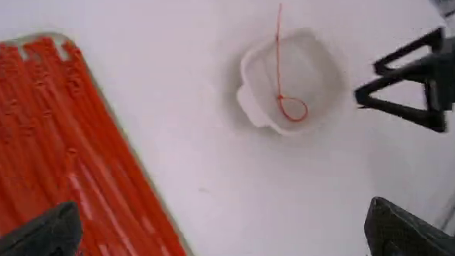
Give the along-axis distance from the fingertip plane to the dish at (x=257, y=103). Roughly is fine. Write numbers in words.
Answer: Twenty-nine centimetres.
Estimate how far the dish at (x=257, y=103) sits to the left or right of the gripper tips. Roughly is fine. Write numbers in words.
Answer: Right by five centimetres.
